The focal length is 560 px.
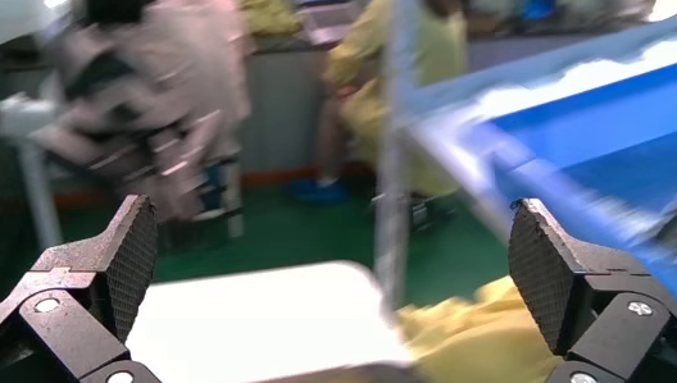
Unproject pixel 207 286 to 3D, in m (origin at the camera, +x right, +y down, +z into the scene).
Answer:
(-0.190, 0.136, 0.796)

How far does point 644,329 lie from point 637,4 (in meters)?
3.796

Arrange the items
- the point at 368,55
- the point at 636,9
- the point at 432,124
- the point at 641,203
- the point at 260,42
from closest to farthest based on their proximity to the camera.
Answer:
the point at 641,203 < the point at 432,124 < the point at 368,55 < the point at 260,42 < the point at 636,9

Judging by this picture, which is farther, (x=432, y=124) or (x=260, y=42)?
(x=260, y=42)

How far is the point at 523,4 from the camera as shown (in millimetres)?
2909

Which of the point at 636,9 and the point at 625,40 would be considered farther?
the point at 636,9

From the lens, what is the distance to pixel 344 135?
2617 millimetres

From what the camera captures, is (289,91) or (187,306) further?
(289,91)

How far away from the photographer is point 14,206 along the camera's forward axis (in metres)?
2.258

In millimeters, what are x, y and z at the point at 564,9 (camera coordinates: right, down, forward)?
(1201, -973, 3035)

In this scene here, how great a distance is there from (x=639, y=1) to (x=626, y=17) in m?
0.473

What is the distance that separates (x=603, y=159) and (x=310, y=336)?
1.317ft

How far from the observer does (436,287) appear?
2223 millimetres

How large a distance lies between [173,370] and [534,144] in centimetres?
46.5

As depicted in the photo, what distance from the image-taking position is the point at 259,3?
2.843 meters

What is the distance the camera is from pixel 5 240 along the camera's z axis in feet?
6.819

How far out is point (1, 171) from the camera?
6.954 feet

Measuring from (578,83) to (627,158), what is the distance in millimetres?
181

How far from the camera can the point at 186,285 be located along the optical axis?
799 mm

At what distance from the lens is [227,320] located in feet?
2.403

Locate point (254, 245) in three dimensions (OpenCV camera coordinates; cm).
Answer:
(-36.6, 23.2, 240.0)

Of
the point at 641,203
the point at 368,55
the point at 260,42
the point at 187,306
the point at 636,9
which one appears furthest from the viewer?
the point at 636,9
